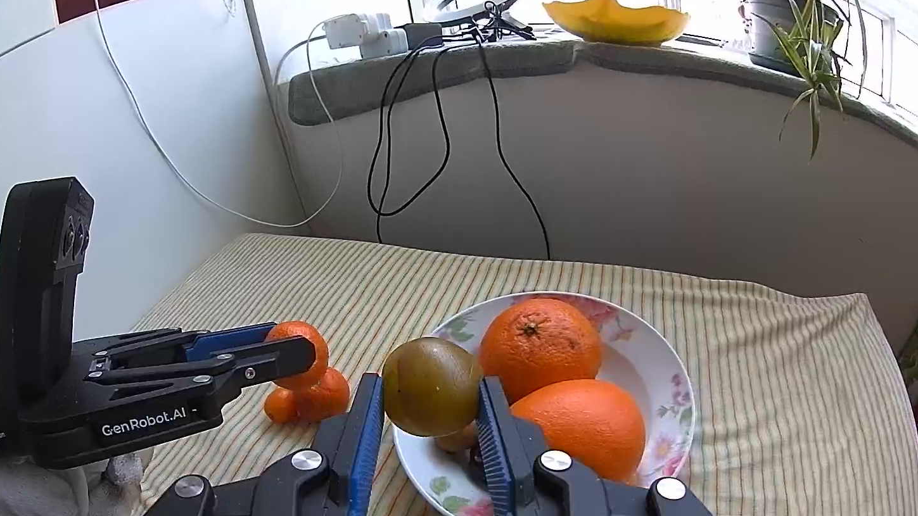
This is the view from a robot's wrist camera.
distance from the yellow dish near column 616, row 21 to the green-brown round fruit near column 431, row 385 is roughly 426 mm
Between the green-brown round fruit near column 431, row 385 and the yellow dish near column 616, row 21, the one more in the foreground is the green-brown round fruit.
Edge to edge, the green-brown round fruit near column 431, row 385 spans 28 mm.
